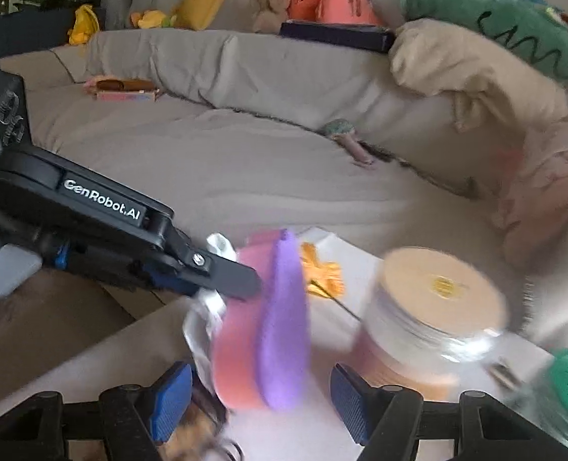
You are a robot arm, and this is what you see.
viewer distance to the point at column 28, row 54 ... 147 cm.
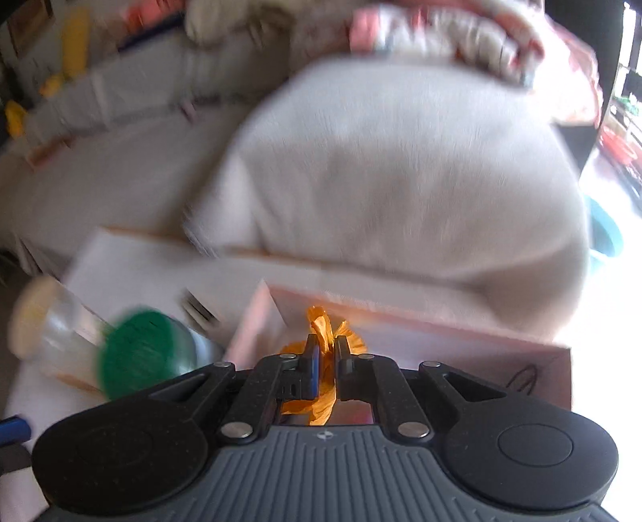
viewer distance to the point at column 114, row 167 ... 60 cm.
